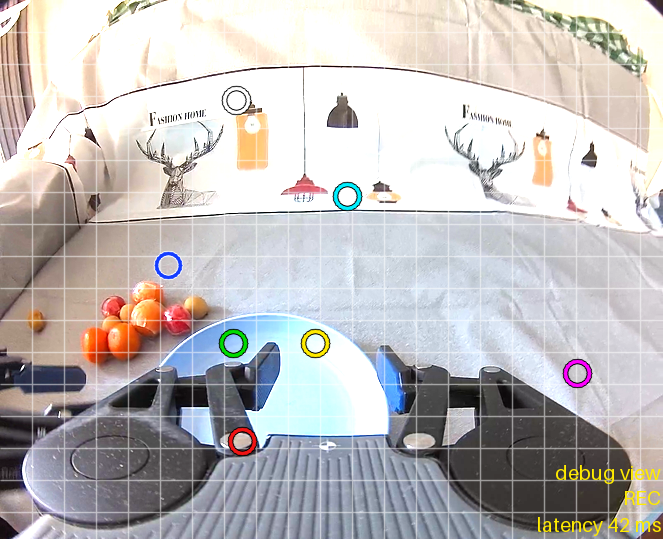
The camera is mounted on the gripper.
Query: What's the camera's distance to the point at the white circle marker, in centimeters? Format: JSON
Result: {"result_cm": 49.2}
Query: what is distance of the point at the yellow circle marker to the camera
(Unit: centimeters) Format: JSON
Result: {"result_cm": 28.2}
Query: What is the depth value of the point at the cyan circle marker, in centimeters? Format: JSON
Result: {"result_cm": 51.7}
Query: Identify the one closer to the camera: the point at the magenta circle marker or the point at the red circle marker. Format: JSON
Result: {"result": "point at the red circle marker"}
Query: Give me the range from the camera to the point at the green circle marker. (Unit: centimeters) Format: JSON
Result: {"result_cm": 28.1}
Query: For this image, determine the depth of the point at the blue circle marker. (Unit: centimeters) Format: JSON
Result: {"result_cm": 38.8}
